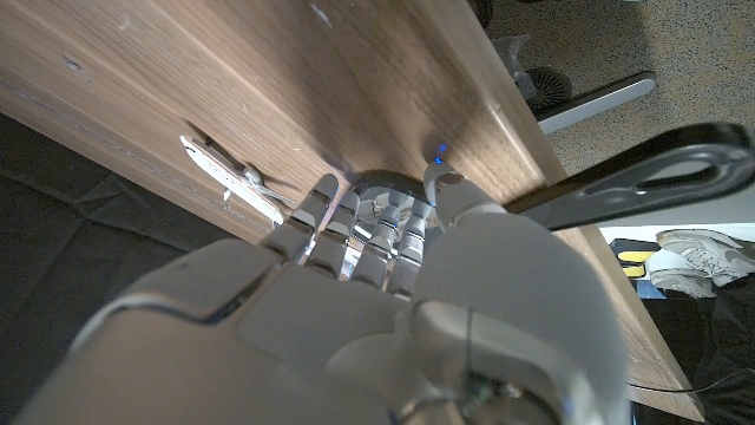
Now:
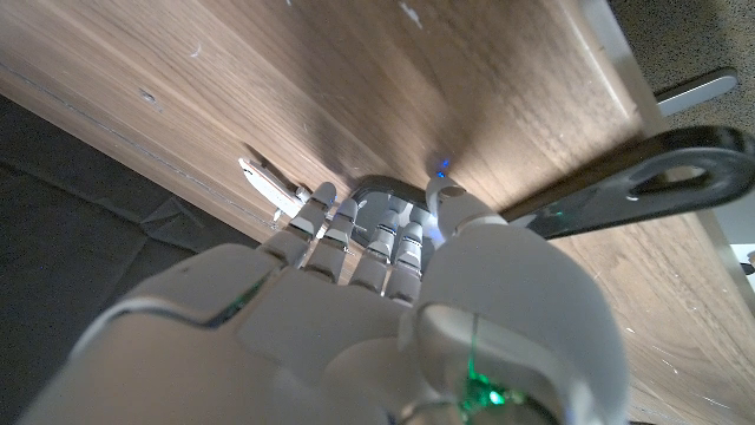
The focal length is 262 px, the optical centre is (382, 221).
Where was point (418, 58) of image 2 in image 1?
out of view
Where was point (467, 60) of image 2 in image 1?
out of view
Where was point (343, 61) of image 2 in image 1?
out of view
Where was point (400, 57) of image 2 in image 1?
out of view
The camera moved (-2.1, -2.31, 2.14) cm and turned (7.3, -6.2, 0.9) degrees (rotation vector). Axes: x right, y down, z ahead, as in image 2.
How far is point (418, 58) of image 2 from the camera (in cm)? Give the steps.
Same point in image 1: out of view, so can't triangulate
Depth ≈ 7.7 cm
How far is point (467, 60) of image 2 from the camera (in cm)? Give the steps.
Same point in image 1: out of view, so can't triangulate
Depth ≈ 7.2 cm
